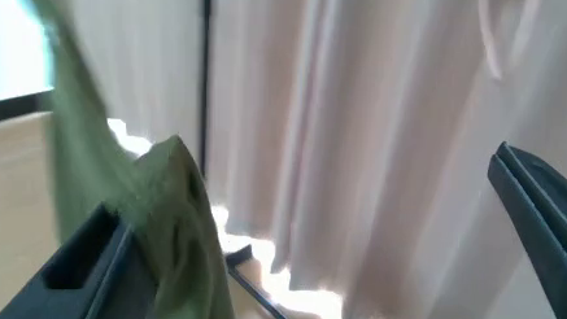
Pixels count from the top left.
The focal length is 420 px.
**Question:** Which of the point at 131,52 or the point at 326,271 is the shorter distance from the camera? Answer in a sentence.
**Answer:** The point at 326,271 is closest.

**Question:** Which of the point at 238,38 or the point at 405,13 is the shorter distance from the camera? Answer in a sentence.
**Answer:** The point at 405,13 is closest.

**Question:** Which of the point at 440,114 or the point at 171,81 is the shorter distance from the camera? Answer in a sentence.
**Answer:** The point at 440,114 is closest.

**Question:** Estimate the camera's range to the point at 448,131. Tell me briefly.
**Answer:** 0.665 meters or so.

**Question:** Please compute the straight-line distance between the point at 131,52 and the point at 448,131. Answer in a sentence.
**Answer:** That's roughly 0.901 meters.

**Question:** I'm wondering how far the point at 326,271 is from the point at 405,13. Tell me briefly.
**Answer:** roughly 0.642 meters

